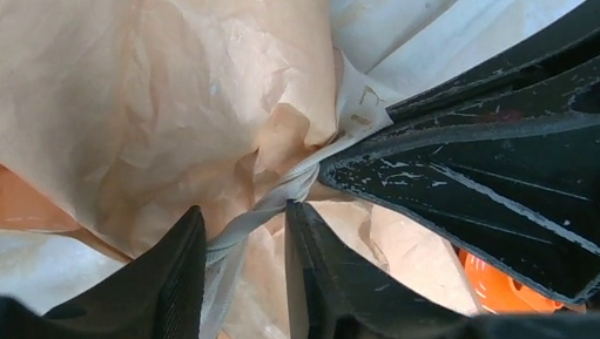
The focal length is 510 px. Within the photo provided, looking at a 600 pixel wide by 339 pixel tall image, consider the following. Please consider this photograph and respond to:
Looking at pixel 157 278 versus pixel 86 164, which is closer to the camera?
pixel 157 278

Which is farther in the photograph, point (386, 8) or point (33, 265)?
point (386, 8)

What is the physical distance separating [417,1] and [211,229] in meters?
0.156

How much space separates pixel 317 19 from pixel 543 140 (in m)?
0.064

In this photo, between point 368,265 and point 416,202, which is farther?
point 416,202

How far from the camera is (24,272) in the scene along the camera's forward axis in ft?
0.587

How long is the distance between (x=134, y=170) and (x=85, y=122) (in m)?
0.021

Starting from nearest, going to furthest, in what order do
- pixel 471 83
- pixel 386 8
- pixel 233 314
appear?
pixel 471 83 → pixel 233 314 → pixel 386 8

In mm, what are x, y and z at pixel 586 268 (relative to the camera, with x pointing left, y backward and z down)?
(-72, -137, 25)

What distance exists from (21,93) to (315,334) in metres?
0.073

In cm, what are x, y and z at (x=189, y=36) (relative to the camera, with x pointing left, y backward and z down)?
(2.7, -12.0, -3.2)

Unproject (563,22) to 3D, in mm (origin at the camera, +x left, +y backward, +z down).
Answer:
(-64, -129, -36)

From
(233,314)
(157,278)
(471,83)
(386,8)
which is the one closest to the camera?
(157,278)

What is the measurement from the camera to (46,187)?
10.6 cm

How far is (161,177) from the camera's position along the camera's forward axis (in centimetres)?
13.3

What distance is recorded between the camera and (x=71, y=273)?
0.187m

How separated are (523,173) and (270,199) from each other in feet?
0.221

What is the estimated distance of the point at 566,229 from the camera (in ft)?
0.437

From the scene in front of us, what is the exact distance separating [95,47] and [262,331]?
0.103 m

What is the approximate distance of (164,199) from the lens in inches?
5.38

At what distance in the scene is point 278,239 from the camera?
6.40 inches

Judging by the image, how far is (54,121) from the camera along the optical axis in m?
0.104

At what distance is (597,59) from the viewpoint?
11.3cm
